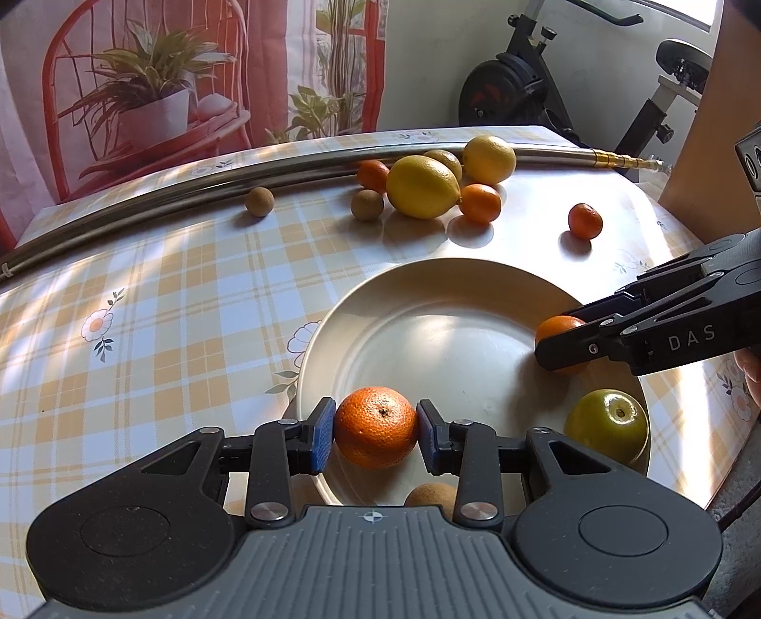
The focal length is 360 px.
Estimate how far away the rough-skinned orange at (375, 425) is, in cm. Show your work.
Physical size ≈ 3.4 cm
Opposite edges: (375, 386), (375, 469)
Size in the image = 469 − 386 = 83 px
Depth = focal length × physical size ÷ size in the image = 360 × 3.4 ÷ 83 = 14.7 cm
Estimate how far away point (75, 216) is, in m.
0.310
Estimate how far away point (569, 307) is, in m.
0.214
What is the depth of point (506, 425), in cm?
17.9
